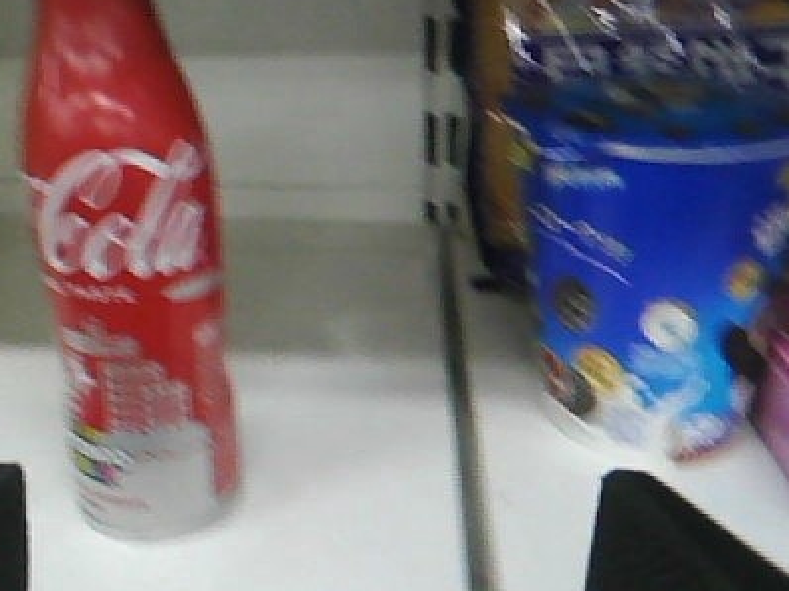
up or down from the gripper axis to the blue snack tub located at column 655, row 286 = Down.
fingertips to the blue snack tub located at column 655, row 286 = 20.6 centimeters.
